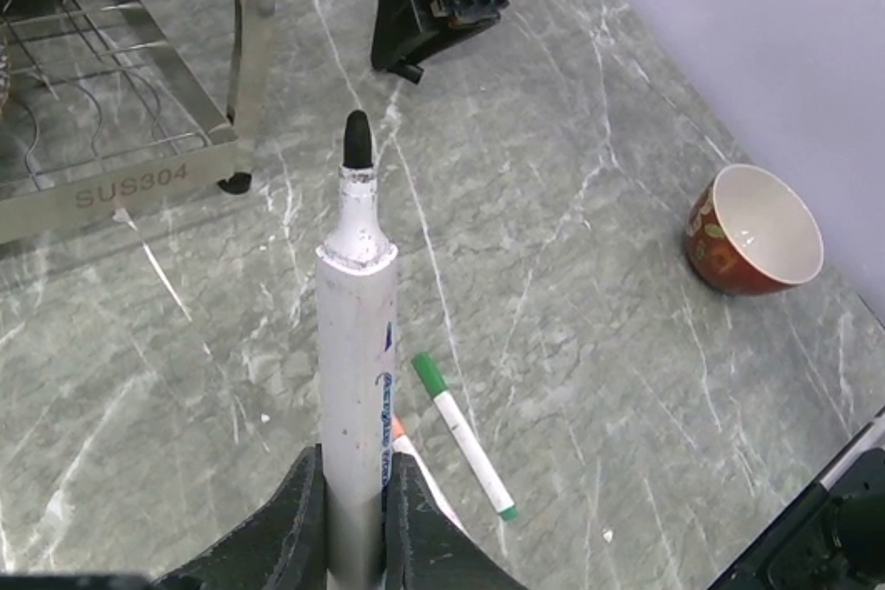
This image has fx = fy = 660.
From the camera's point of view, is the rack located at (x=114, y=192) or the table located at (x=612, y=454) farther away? the table
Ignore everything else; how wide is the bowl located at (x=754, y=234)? 10.7 cm
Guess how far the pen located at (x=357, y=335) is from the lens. 9.9 cm
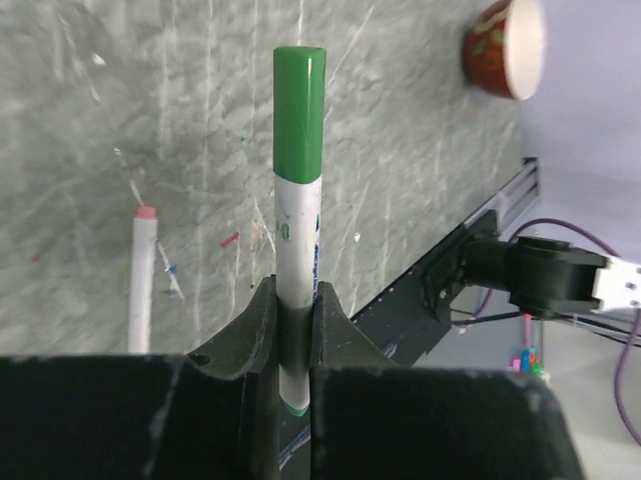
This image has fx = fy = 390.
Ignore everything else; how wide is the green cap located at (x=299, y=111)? 1.1 cm
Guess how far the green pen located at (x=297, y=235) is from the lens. 10.2 cm
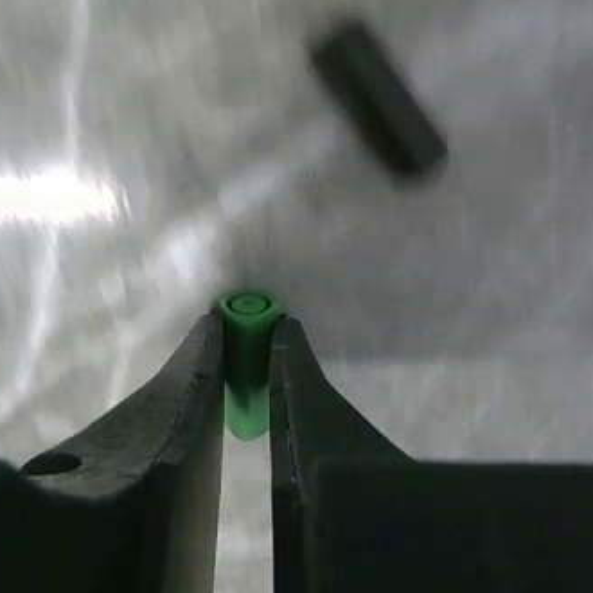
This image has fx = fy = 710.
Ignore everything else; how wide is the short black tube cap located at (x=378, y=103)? 1.2 cm
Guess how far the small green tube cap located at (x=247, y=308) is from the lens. 14.3 cm
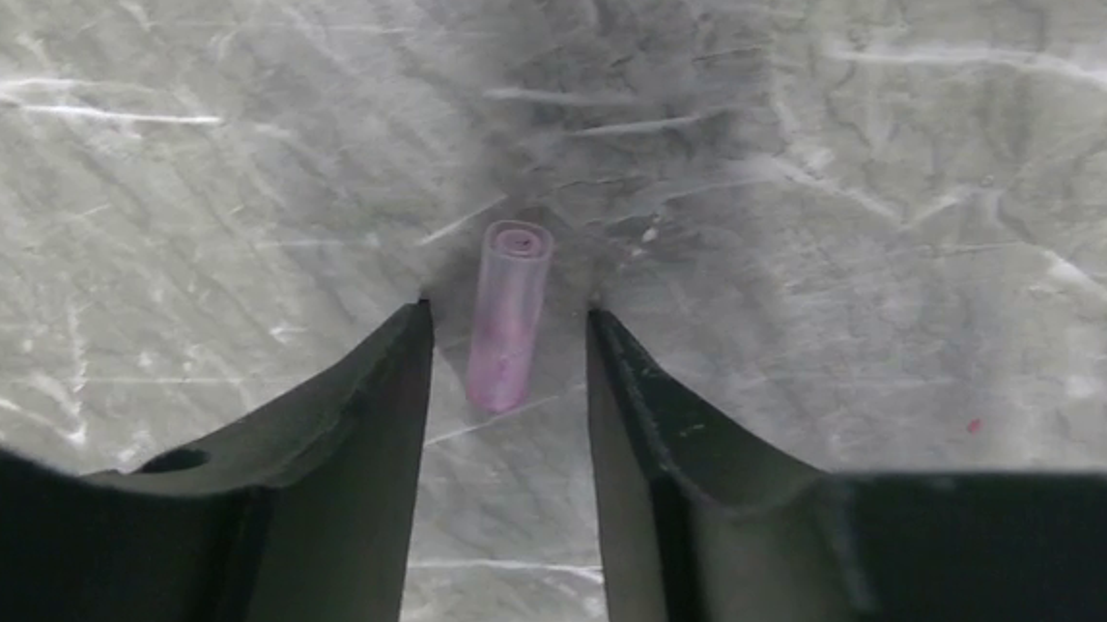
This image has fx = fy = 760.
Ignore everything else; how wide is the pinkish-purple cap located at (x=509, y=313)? 1.2 cm
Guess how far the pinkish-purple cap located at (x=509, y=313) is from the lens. 14.5 cm
